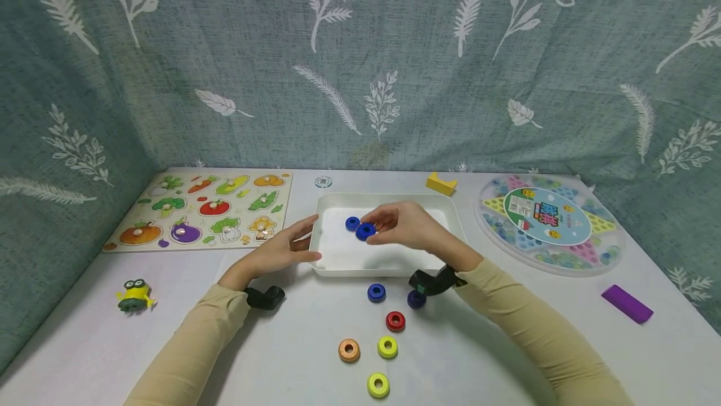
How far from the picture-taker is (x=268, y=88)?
1.738ft

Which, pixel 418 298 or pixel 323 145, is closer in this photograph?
pixel 418 298

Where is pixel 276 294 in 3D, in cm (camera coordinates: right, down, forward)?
(-13.9, 15.1, 40.8)

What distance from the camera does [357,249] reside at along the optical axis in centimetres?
49.7

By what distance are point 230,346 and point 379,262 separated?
0.253m

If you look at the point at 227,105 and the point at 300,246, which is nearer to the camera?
the point at 300,246

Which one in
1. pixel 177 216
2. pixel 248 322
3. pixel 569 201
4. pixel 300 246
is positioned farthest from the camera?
pixel 569 201

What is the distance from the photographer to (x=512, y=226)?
53.8cm

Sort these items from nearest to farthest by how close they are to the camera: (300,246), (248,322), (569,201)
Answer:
1. (248,322)
2. (300,246)
3. (569,201)

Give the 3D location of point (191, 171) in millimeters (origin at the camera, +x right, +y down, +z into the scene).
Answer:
(-405, -81, 620)

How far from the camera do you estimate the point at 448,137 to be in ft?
2.011

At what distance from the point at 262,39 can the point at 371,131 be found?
266 millimetres

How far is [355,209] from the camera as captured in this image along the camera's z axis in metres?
0.569

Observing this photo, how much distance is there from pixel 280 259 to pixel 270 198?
21.9 cm

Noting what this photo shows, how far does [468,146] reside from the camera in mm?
632

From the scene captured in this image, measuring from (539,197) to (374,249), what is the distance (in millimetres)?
388

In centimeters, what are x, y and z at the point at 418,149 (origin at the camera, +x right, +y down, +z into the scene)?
(11.2, -13.8, 63.1)

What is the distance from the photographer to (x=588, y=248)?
0.505m

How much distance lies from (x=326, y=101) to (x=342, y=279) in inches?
15.04

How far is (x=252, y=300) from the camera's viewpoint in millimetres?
376

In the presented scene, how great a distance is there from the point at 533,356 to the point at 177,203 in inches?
25.27

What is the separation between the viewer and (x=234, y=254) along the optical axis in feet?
1.550

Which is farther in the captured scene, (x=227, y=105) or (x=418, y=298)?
(x=227, y=105)
